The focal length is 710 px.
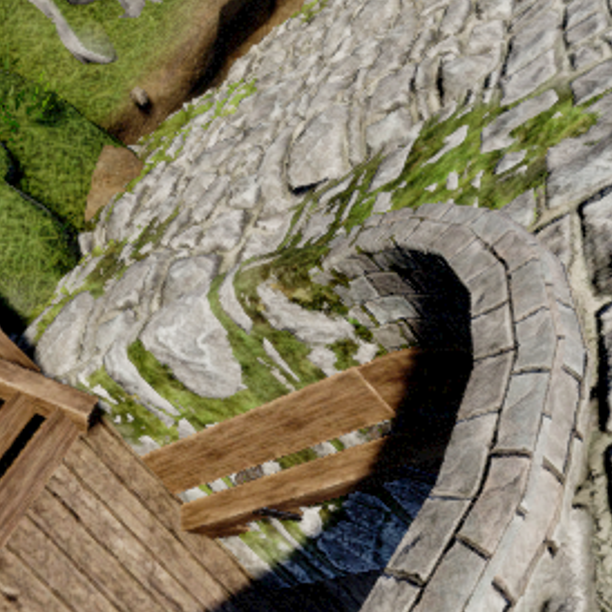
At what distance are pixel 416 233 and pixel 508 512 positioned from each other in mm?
1792

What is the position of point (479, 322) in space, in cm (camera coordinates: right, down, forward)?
(57, 3, 261)

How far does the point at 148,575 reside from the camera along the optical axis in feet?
18.0

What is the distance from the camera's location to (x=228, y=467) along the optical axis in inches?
217

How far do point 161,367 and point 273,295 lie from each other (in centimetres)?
116

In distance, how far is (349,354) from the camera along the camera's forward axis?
4.52m

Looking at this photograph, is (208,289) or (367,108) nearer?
(208,289)

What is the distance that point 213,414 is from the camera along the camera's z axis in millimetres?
5219

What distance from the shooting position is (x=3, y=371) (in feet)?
17.7

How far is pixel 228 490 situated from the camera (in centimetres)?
559

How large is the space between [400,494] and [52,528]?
7.65 feet

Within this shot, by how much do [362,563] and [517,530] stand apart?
4.02 metres

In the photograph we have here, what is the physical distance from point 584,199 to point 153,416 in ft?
11.5

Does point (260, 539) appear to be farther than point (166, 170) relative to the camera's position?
No

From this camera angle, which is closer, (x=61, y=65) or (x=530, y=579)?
(x=530, y=579)

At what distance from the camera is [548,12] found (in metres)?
5.28

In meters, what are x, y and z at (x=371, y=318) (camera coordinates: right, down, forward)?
(0.35, 0.04, 4.29)

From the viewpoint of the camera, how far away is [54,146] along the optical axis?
7687 mm

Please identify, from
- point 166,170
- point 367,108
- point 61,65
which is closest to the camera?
point 367,108

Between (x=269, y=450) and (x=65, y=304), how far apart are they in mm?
2445

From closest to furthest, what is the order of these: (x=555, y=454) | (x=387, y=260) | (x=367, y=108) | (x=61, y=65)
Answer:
(x=555, y=454)
(x=387, y=260)
(x=367, y=108)
(x=61, y=65)

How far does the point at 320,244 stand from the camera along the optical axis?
478cm

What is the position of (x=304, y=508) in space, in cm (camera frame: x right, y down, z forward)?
(-6, 138, 553)
